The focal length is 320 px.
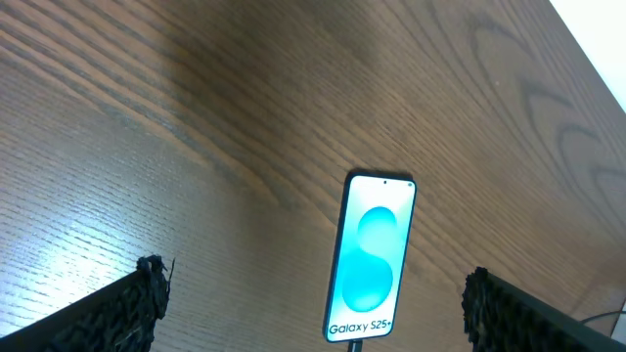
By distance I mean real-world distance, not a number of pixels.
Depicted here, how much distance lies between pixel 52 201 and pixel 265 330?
0.600 feet

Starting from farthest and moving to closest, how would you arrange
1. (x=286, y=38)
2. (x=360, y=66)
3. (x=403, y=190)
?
(x=403, y=190) > (x=360, y=66) > (x=286, y=38)

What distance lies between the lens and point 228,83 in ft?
0.758

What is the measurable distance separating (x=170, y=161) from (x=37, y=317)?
12.7 centimetres

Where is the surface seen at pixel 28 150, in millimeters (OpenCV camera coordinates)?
(-171, -16, 188)

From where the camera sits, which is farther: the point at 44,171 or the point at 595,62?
the point at 595,62

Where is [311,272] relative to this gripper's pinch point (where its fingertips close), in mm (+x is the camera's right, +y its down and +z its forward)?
(-2, 51, 184)

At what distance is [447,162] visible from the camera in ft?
1.086

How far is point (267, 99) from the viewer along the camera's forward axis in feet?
0.801

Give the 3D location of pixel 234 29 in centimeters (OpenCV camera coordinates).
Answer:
(-5.8, -10.6, 22.8)

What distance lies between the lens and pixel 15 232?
190 millimetres

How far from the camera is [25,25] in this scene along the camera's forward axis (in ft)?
0.593

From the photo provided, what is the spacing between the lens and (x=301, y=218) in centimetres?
26.9

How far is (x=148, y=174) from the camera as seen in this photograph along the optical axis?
217mm

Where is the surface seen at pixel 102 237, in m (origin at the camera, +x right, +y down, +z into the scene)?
(-0.142, 0.040, 0.210)

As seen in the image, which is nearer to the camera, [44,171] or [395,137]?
[44,171]

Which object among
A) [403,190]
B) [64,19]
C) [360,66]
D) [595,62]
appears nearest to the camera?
[64,19]

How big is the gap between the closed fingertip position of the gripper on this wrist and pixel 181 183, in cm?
16.4

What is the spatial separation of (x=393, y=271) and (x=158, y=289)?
9.83 inches

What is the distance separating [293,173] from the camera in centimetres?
26.1

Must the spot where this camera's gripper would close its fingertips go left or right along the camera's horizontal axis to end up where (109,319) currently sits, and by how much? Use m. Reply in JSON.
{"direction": "left", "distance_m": 0.048}

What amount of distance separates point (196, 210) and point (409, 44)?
0.776ft

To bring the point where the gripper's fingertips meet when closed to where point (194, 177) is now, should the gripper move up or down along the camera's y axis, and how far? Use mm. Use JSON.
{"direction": "up", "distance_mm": 33}

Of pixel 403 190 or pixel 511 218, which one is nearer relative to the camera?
pixel 403 190

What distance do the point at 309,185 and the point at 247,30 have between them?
0.420 feet

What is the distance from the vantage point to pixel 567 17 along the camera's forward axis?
377 millimetres

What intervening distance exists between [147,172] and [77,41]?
0.290ft
